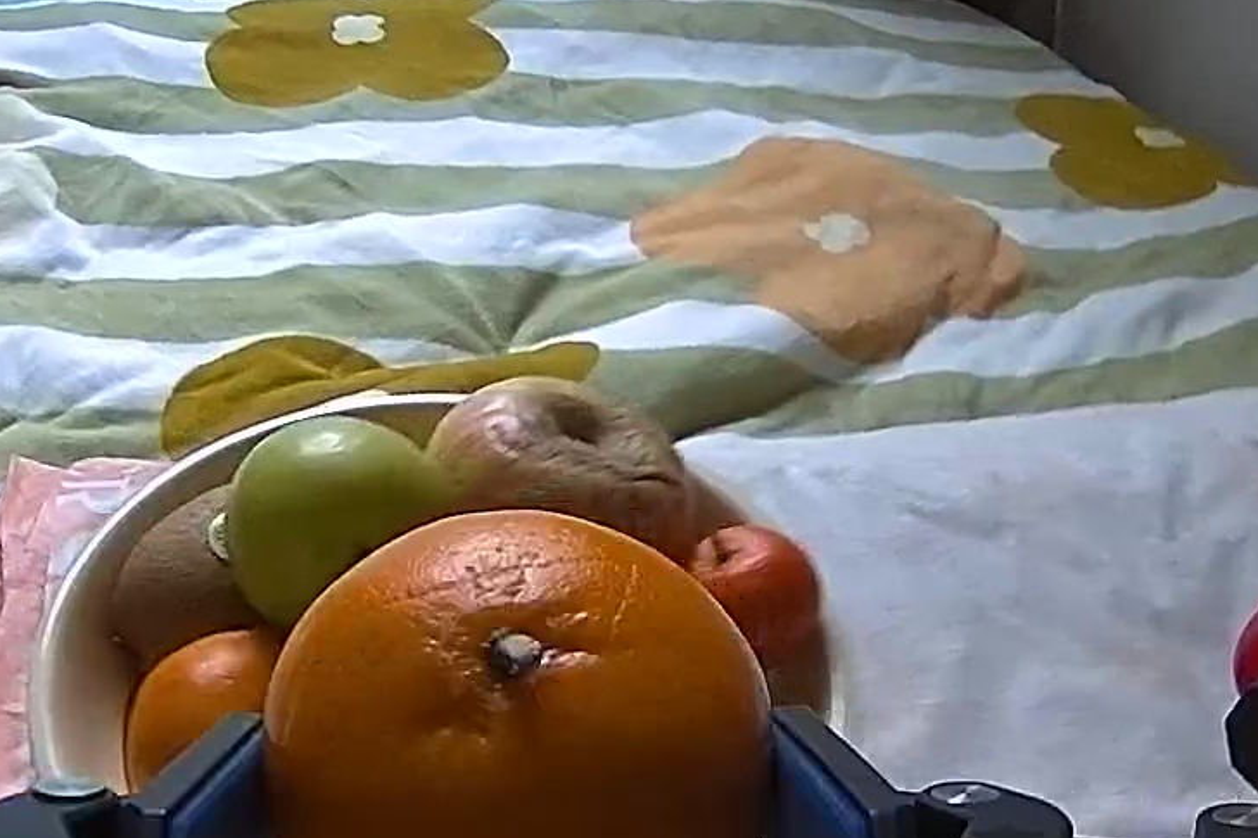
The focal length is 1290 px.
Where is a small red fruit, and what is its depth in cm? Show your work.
Pixel: (752, 567)
Edges: (723, 528), (810, 642)
Apparent size = √((810 - 723)² + (642 - 528)²) = 143 px
True size ≈ 3.6 cm
Distance = focal length × true size / apparent size = 1290 × 3.6 / 143 = 32.5 cm
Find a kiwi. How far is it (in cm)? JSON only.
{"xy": [177, 590], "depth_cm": 31.2}
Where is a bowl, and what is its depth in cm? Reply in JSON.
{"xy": [80, 683], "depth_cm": 30.0}
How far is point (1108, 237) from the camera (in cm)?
94.4
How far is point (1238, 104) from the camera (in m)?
1.201
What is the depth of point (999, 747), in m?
0.331
